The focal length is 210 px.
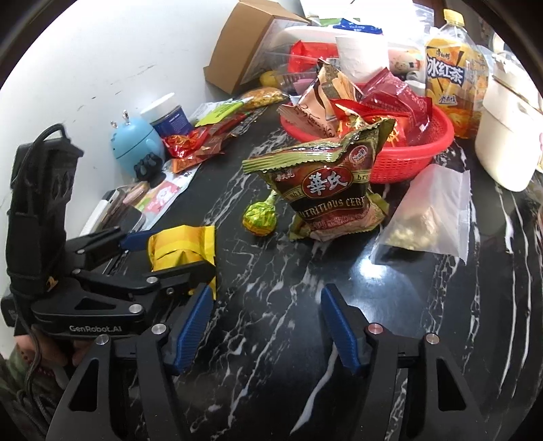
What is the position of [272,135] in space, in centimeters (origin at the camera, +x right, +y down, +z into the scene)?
(0.8, -13.9, 28.0)

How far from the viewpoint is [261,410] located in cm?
9.7

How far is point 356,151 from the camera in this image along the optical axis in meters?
0.090

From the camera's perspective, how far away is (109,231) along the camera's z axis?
0.166 m

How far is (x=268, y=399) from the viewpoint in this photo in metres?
0.101

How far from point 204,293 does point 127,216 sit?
230mm

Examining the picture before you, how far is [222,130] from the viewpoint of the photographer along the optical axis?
0.322 meters

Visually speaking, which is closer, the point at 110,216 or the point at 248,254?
the point at 248,254

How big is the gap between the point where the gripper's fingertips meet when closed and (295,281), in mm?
26

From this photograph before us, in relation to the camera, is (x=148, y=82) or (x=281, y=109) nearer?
(x=281, y=109)

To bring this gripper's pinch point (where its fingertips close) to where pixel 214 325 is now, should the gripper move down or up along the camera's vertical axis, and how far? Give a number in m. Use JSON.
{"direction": "down", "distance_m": 0.034}

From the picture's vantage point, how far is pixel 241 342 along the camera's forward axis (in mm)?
130

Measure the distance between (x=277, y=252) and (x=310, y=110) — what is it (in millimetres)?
128

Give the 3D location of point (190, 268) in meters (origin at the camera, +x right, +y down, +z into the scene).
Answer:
(-0.051, 0.024, 0.131)

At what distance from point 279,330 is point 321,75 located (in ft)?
0.744

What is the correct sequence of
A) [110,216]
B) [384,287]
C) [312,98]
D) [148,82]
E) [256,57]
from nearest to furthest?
1. [384,287]
2. [312,98]
3. [110,216]
4. [148,82]
5. [256,57]

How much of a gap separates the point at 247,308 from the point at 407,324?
11.3 centimetres

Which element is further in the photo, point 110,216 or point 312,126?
point 110,216

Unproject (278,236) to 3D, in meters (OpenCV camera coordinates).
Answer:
(0.009, 0.004, 0.174)

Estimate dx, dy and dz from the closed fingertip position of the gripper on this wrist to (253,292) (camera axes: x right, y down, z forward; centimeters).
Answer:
(-1.2, 0.9, 2.1)

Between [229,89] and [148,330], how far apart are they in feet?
1.685

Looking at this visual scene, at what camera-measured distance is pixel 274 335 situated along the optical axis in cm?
12.7

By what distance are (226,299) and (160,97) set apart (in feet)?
1.403

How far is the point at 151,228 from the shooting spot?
23.4 cm

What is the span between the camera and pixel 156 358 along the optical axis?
55 mm

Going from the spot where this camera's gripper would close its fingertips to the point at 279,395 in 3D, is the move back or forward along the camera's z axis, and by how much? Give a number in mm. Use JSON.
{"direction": "back", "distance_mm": 27}

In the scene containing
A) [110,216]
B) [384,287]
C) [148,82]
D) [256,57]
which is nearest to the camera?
[384,287]
